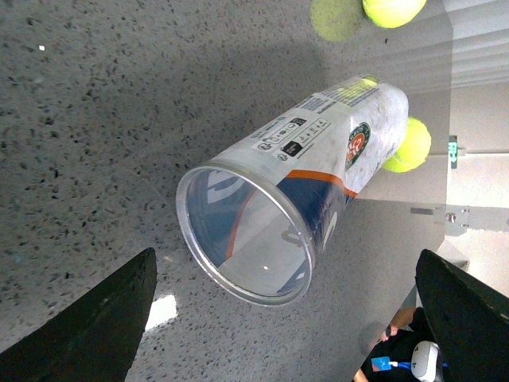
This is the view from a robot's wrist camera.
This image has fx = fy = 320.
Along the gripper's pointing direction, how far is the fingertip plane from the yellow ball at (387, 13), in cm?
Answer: Approximately 31.3 cm.
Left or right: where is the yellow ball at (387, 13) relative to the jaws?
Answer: Right!
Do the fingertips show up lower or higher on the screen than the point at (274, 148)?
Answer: Lower.
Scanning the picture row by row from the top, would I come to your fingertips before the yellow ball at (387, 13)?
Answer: No.
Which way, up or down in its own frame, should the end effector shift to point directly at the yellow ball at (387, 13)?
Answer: Up.
